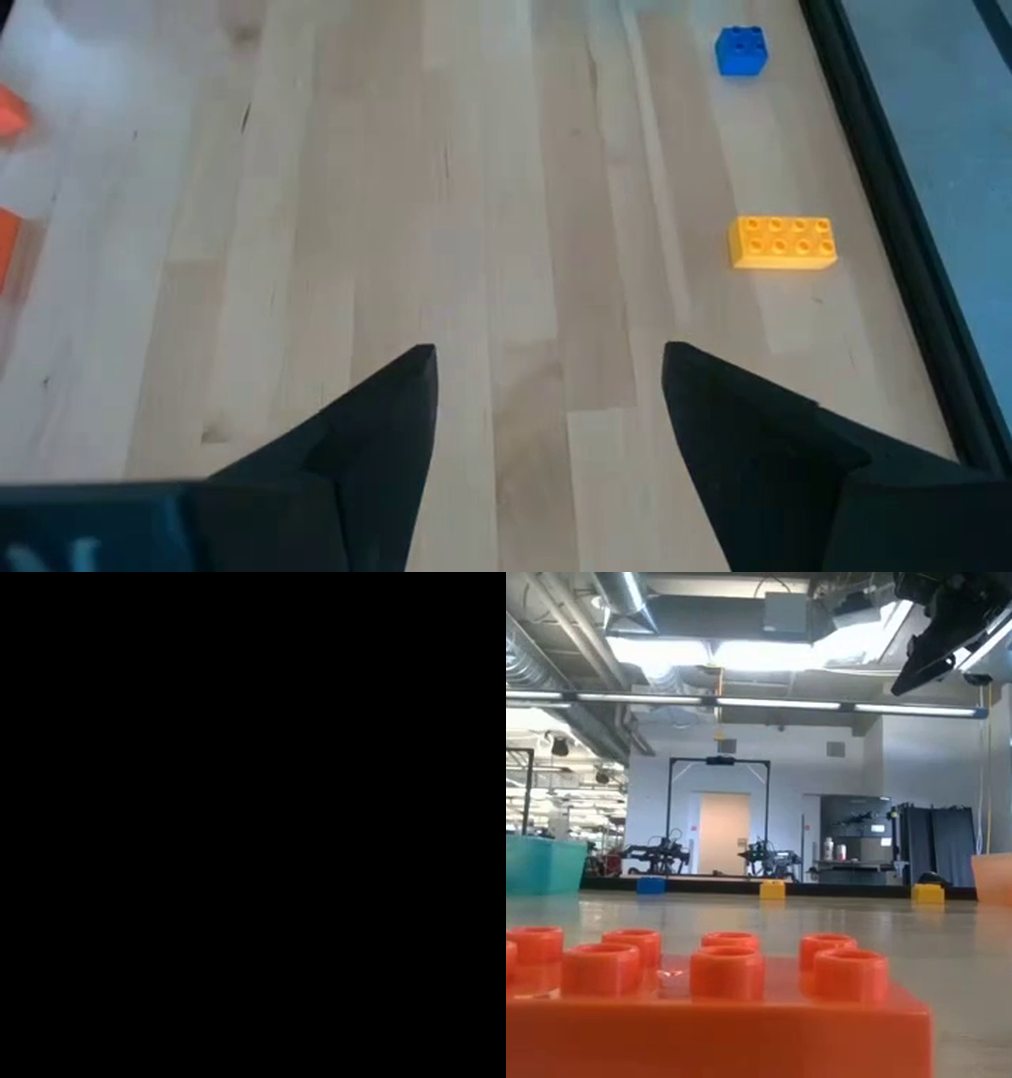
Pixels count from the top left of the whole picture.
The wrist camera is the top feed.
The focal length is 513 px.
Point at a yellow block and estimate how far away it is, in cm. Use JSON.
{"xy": [783, 244], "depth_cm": 34.9}
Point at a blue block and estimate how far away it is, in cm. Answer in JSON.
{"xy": [738, 50], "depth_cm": 41.3}
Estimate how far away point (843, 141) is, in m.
0.403
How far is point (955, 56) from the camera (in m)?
1.479
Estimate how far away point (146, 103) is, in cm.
42.4
